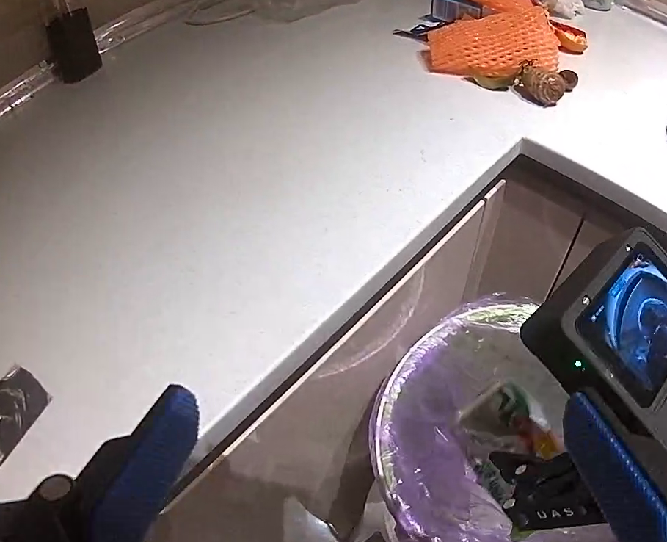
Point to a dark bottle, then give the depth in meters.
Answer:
(70, 13), 0.457 meters

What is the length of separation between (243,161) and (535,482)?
0.964ft

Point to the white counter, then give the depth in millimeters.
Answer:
[213, 176], 329 millimeters

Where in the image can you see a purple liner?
[431,441]

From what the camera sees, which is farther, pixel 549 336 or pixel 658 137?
pixel 658 137

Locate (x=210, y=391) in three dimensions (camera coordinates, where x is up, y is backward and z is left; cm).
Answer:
(-6.1, -21.8, 6.3)

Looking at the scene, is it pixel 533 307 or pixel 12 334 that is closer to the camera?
pixel 12 334

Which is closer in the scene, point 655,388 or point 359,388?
point 655,388

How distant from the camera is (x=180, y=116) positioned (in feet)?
1.302

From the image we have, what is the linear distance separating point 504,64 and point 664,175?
188mm

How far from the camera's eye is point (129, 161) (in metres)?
0.357

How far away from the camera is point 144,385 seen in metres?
0.223

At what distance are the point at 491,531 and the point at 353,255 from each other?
25.3cm

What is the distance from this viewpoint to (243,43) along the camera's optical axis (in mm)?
503

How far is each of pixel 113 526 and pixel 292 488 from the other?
0.324m

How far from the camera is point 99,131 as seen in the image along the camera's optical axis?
0.403 meters

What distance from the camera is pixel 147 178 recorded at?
0.338 metres

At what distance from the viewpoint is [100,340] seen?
243 mm

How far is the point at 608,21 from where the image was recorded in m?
0.546

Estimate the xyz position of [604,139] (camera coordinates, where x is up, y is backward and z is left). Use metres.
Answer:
(0.116, -0.331, -0.233)
